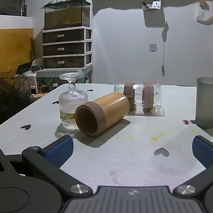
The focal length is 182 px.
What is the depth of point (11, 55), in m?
1.070
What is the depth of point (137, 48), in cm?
131.1
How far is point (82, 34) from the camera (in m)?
1.106
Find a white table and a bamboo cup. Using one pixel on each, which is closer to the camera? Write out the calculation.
White table: pixel (133, 160), depth ≈ 30.0 cm
Bamboo cup: pixel (102, 114), depth ≈ 36.0 cm
Comparison: 30.0 < 36.0
Closer: white table
